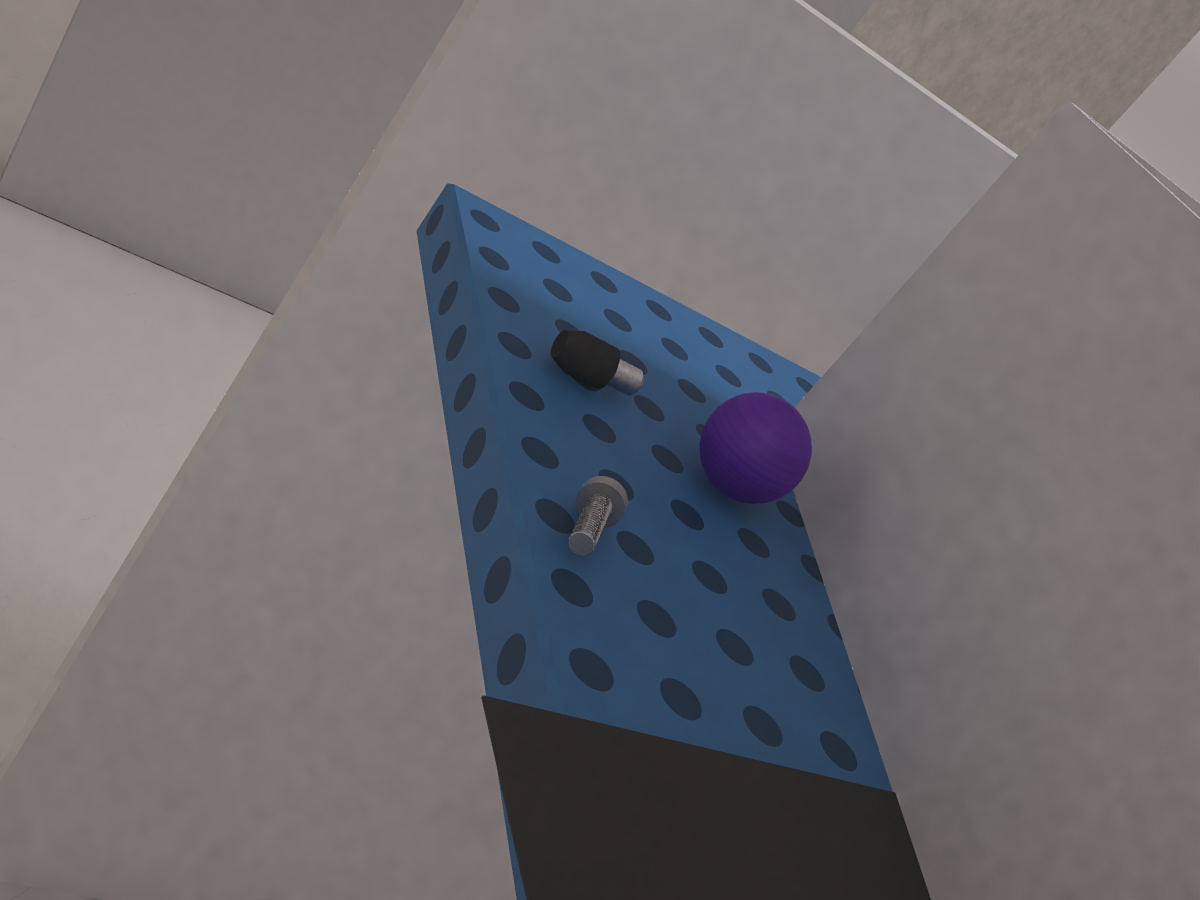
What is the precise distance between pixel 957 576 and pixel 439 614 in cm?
43.9

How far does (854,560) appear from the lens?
17.35 inches

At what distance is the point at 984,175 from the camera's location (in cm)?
64.6

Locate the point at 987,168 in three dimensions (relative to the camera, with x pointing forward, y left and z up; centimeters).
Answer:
(64.4, -19.8, 14.4)

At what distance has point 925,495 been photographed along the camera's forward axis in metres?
0.42

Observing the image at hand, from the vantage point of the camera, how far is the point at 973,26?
435.7cm

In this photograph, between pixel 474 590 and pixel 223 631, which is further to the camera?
pixel 223 631

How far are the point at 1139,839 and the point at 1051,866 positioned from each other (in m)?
0.03

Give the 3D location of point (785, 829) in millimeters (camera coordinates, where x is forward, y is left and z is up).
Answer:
(326, -48, -98)

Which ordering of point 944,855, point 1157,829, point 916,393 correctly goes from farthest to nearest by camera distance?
point 916,393, point 944,855, point 1157,829

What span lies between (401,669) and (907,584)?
18.03 inches

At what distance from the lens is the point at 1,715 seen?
0.95 m

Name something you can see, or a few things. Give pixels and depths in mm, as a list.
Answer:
- bolt [596,512]: 367 mm

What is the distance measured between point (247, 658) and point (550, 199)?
350mm

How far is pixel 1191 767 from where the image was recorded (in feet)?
0.96

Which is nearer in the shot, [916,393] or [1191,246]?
[1191,246]

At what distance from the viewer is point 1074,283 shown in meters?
0.41

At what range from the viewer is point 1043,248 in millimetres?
429
